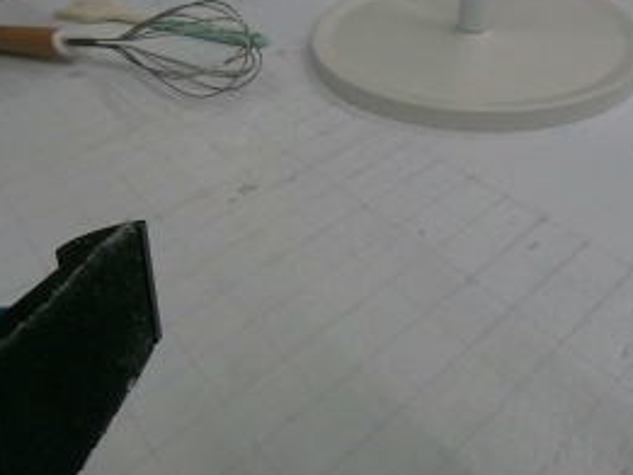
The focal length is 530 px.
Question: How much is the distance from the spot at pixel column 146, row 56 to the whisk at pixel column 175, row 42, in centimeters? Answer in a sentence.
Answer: The vector from the spot at pixel column 146, row 56 to the whisk at pixel column 175, row 42 has a length of 2.5 cm.

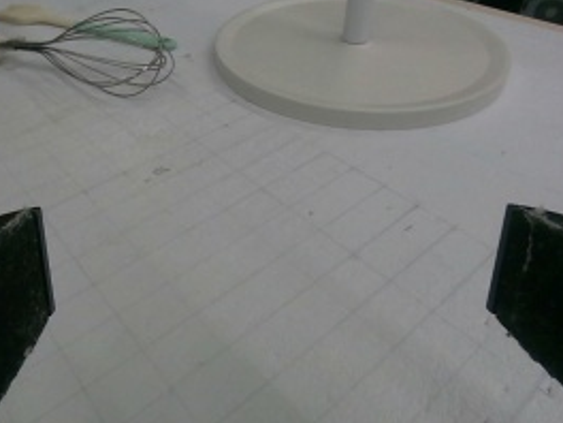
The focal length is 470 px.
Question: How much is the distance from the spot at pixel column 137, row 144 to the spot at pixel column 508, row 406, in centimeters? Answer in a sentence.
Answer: The vector from the spot at pixel column 137, row 144 to the spot at pixel column 508, row 406 has a length of 21.3 cm.

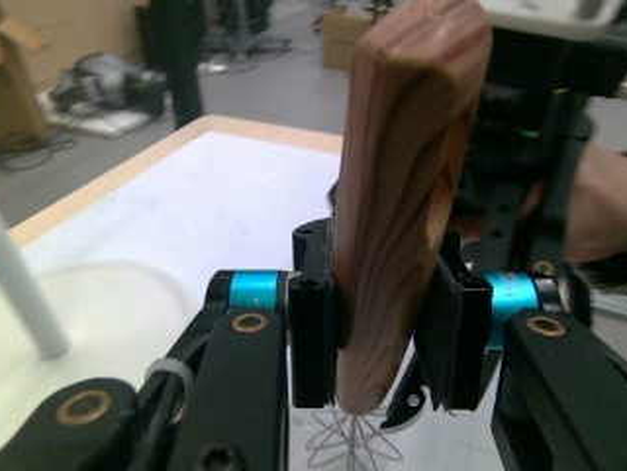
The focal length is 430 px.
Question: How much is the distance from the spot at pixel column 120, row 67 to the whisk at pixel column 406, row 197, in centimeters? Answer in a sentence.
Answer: The vector from the spot at pixel column 120, row 67 to the whisk at pixel column 406, row 197 has a length of 252.3 cm.

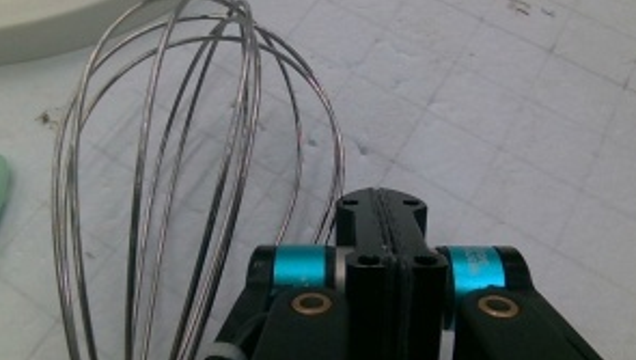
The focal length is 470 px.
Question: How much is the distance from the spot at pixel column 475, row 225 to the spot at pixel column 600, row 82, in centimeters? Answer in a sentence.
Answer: The vector from the spot at pixel column 475, row 225 to the spot at pixel column 600, row 82 has a length of 6.2 cm.

